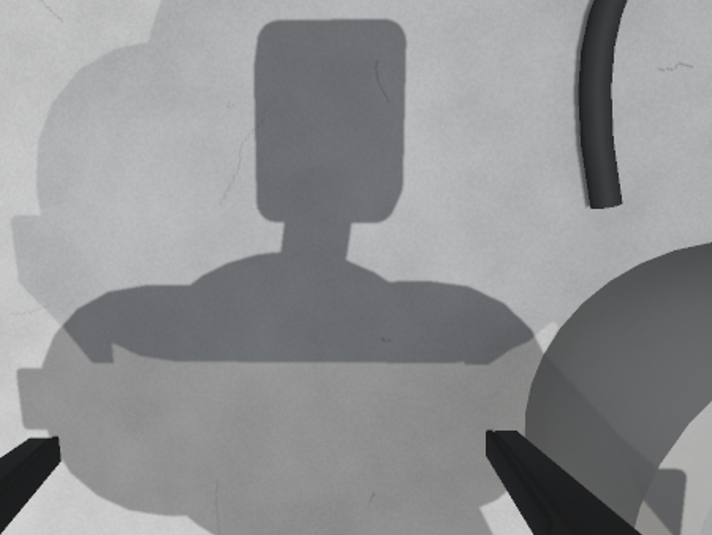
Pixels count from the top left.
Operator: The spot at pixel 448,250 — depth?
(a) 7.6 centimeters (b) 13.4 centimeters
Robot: b
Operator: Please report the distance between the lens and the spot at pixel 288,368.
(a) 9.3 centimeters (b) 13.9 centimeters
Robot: b
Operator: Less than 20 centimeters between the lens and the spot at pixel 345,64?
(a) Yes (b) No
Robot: a
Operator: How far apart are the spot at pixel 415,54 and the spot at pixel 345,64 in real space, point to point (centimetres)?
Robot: 1.7 centimeters.
